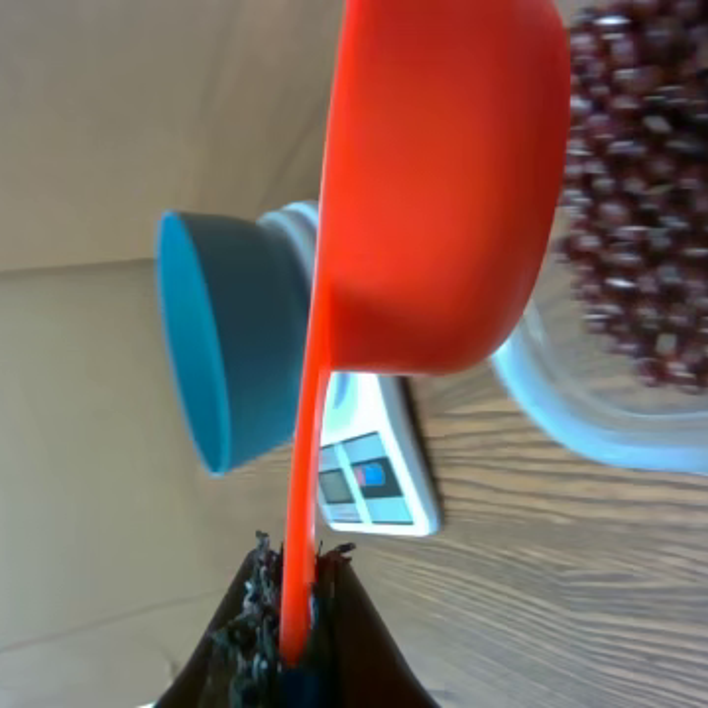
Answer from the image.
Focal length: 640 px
how much do we shift the wrist sideways to center the fingers on the orange scoop at 447,120
=> Right 1.8 cm
What is the depth gap between the gripper fingertips and the orange scoop at 447,120, along the approach direction only?
=> 2.0 cm
Relative to the claw's center line in the wrist camera, how far up or down is the orange scoop at 447,120?
=> Up 6.4 cm
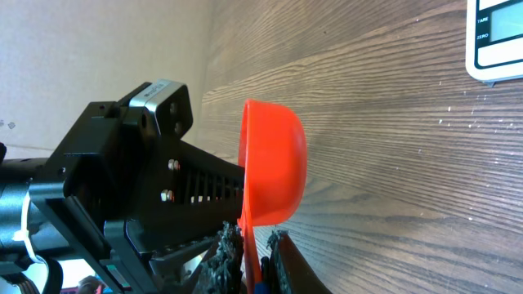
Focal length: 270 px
how much do we shift the wrist sideways to center the fingers on the scale at 494,15
=> Right 14.8 cm
What is the depth gap between the gripper fingertips and the scale at 494,15, along the approach direction only?
=> 11.5 cm
Relative to the claw's center line in the wrist camera, how far up or down is the scale at 494,15?
=> Up 7.7 cm
